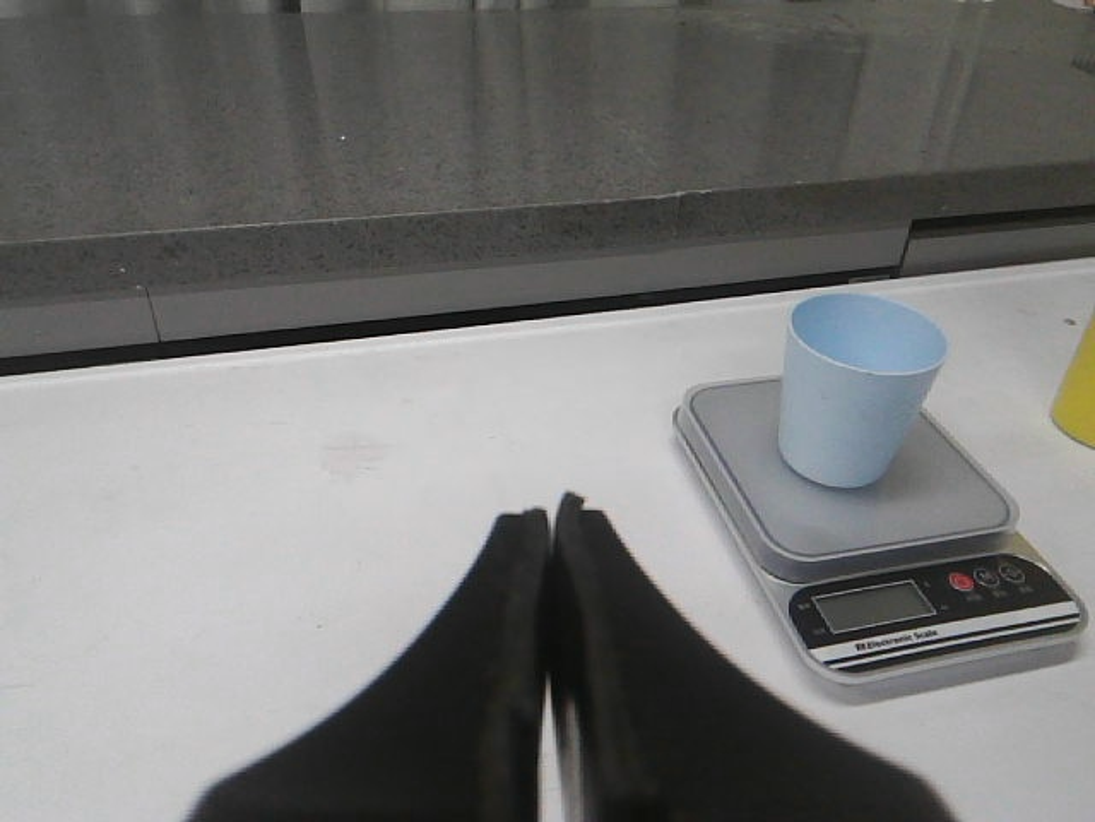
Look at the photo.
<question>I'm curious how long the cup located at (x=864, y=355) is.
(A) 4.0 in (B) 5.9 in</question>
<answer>(A) 4.0 in</answer>
